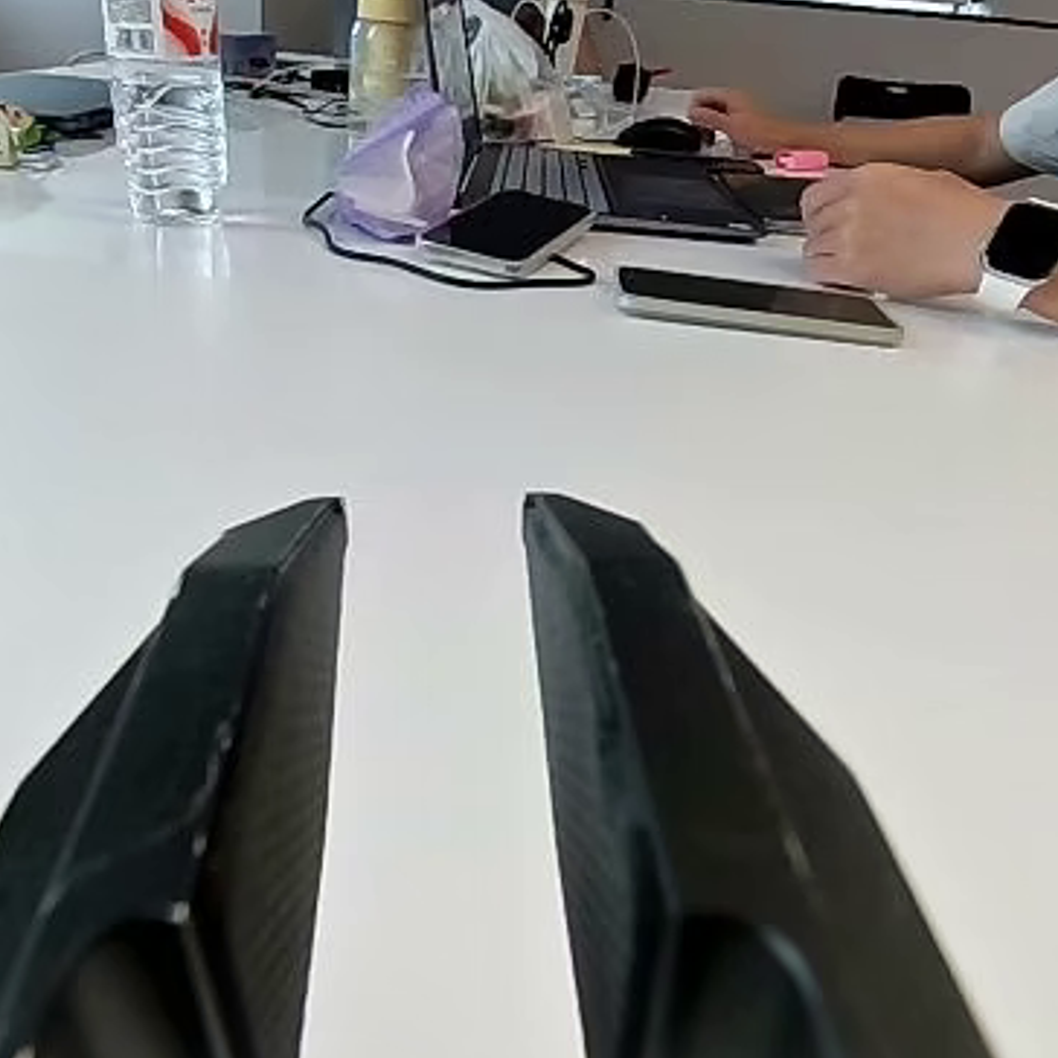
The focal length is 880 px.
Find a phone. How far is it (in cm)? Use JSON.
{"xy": [757, 306], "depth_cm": 53.0}
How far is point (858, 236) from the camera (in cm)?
57.0
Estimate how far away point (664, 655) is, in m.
0.066
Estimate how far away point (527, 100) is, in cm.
102.8
